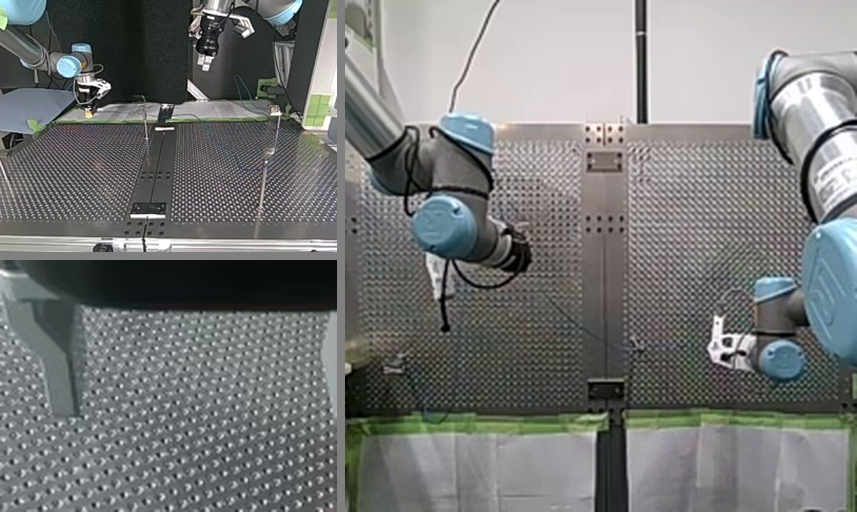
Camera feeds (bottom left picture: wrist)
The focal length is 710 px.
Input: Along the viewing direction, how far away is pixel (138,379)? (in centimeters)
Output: 74.2
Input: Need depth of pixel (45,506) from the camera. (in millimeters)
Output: 589
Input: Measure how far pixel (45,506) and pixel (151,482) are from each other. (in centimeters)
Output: 9.8
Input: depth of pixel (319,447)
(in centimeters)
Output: 71.9
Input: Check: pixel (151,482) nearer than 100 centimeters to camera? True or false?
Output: true
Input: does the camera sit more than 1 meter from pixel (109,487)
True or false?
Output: false
